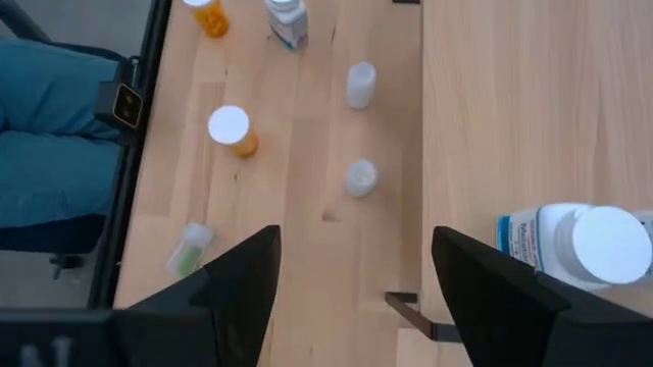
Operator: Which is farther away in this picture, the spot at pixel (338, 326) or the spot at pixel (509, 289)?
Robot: spot at pixel (338, 326)
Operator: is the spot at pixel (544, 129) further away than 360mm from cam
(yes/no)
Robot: no
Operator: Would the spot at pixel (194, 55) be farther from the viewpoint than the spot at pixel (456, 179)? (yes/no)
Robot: yes
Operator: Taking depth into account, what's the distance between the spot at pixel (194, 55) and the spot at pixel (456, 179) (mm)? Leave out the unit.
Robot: 380
